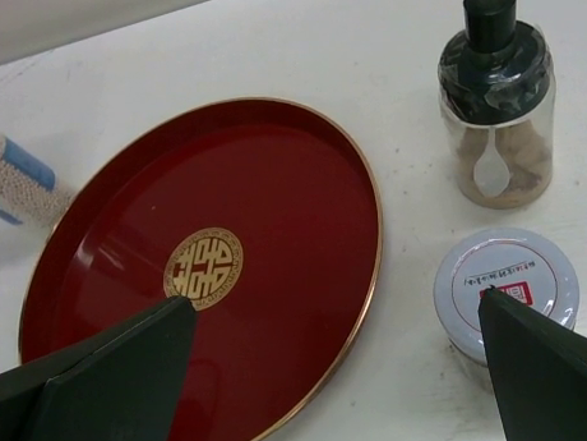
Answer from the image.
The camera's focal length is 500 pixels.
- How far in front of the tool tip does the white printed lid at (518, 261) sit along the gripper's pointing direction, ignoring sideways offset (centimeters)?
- 5.2 centimeters
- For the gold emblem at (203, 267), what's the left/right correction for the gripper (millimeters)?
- left: 109 millimeters
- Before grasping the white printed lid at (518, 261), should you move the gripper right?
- yep
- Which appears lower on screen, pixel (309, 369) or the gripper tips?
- pixel (309, 369)
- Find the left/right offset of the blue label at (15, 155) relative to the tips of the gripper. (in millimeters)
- left: 268 millimeters
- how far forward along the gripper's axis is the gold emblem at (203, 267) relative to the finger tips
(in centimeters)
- 15.4 centimeters
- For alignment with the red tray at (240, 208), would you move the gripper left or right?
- left
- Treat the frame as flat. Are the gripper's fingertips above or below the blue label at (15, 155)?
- below
